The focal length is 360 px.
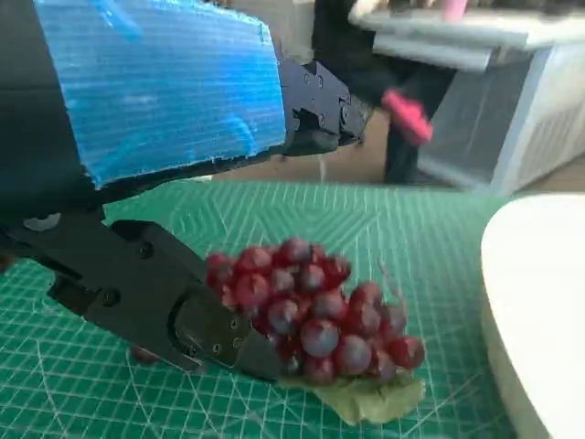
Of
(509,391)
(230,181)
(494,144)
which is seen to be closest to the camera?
(509,391)

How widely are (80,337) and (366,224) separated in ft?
0.78

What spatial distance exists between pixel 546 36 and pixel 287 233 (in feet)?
5.74

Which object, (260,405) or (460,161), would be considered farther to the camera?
(460,161)

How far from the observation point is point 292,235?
0.32 meters

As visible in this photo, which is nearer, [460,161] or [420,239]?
[420,239]

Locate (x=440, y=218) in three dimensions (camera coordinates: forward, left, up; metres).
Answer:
(0.336, -0.140, 0.003)

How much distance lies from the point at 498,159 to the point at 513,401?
6.405 feet

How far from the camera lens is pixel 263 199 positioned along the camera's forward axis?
37.1cm

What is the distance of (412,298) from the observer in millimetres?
257

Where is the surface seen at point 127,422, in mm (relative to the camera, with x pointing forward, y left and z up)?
(186, 86, -105)

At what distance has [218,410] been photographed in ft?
0.63

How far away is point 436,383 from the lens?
0.666 ft

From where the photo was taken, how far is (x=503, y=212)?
22.4 centimetres

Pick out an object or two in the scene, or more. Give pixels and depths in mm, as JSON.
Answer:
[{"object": "leaf", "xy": [366, 399], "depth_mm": 171}]

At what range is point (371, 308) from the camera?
0.592 feet

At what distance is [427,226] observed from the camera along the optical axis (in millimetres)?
325

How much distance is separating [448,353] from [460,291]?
0.06 m
